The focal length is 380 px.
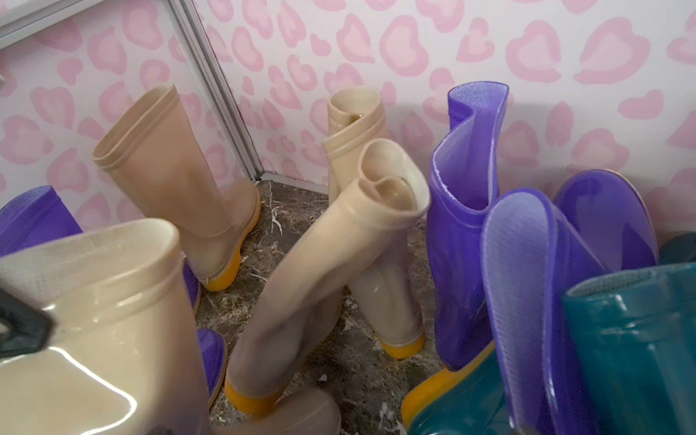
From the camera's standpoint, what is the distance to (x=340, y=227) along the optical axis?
0.278m

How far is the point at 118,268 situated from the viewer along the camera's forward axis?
185 mm

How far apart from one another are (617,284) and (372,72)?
1.543 feet

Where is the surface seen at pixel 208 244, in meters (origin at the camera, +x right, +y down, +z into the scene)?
(-0.217, 0.040, 0.581)

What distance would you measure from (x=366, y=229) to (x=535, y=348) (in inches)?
5.51

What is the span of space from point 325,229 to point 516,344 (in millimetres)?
162

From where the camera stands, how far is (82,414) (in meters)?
0.170

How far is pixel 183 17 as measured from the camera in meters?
0.654

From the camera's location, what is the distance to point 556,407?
0.139 metres

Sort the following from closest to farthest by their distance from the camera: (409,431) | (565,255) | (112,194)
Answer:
(565,255)
(409,431)
(112,194)

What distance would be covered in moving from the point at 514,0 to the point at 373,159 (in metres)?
0.246

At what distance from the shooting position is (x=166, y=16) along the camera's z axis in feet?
2.146

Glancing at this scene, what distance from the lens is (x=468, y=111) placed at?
31.8 centimetres

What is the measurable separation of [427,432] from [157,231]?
288 millimetres

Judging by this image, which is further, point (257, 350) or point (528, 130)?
point (528, 130)

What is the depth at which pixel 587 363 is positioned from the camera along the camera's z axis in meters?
0.142

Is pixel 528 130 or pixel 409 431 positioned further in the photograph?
pixel 528 130

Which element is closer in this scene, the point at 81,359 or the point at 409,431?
the point at 81,359

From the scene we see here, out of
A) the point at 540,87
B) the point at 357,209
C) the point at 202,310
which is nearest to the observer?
the point at 357,209

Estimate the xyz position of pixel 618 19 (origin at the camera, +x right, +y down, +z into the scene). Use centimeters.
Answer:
(25.7, -17.5, 37.4)

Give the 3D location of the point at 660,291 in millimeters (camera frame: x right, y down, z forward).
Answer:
(107, 24, 132)

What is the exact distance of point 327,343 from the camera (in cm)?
50.2

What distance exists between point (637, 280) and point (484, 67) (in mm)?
382
